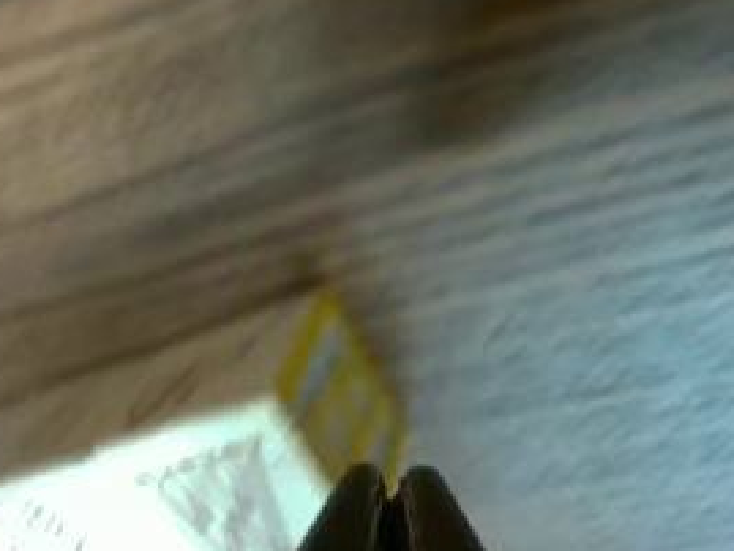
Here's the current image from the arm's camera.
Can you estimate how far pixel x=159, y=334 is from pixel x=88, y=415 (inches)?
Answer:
0.7 inches
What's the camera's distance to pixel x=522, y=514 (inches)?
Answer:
6.0 inches
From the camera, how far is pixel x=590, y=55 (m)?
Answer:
0.114 metres
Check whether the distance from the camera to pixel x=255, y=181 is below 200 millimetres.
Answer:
yes
